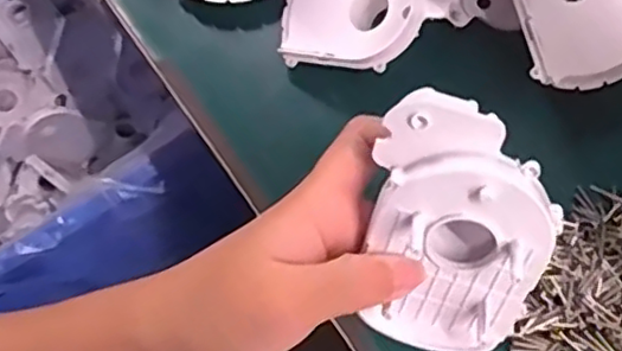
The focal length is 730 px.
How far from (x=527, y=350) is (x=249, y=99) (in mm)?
199

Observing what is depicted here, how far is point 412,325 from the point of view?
0.289 meters

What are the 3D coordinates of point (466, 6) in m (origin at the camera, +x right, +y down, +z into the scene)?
(0.086, -0.093, 0.390)

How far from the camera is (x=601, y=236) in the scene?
1.151 feet

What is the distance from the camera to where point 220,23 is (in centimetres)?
42.8

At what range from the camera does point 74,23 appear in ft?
2.505

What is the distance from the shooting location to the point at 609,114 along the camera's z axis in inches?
14.85

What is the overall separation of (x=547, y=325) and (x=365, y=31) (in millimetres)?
175

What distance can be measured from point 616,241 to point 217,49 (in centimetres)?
24.3

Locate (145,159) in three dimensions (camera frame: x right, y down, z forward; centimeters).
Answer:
(-12.5, -1.3, 58.4)

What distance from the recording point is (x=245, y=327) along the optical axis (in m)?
0.259

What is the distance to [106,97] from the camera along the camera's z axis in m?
0.803

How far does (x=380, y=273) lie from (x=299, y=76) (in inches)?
6.77

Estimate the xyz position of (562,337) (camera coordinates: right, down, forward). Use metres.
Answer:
(0.121, 0.077, 0.343)

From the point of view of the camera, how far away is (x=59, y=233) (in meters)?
0.578

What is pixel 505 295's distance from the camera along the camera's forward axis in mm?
272
